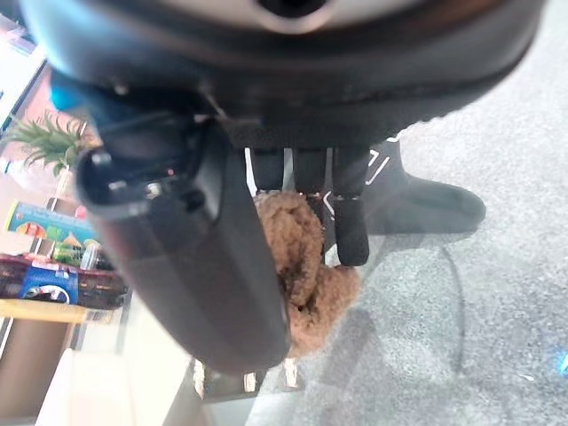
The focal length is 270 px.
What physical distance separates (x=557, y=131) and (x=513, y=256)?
7.71 inches

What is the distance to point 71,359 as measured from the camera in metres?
0.32

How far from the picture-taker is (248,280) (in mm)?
62

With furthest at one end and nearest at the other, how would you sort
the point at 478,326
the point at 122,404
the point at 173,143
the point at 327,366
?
the point at 327,366
the point at 478,326
the point at 122,404
the point at 173,143

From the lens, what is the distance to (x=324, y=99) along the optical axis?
5.3 centimetres

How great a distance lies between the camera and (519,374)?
326 millimetres

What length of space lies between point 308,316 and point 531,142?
0.51 meters

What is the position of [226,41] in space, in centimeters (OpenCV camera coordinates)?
(-0.8, -2.8, 4.2)

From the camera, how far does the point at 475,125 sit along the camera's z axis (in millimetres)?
475

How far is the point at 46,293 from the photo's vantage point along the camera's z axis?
40.1 cm

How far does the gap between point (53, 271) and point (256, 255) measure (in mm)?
493

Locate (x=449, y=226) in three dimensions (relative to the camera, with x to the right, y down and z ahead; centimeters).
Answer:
(27.3, 0.8, 43.4)

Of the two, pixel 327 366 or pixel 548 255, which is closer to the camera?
pixel 548 255

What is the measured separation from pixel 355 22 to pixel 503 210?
1.601 feet

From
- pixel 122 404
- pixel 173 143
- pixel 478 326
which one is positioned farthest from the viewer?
pixel 478 326

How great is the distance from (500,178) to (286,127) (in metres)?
0.50

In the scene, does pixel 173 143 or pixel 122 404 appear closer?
pixel 173 143

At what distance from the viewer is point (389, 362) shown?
0.44 m

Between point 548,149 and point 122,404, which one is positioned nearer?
point 122,404

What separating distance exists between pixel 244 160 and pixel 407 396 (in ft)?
1.56

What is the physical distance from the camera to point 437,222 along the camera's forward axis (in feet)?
1.42

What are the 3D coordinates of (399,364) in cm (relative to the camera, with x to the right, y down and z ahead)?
(18.9, 22.6, 42.6)

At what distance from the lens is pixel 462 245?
43.0 cm
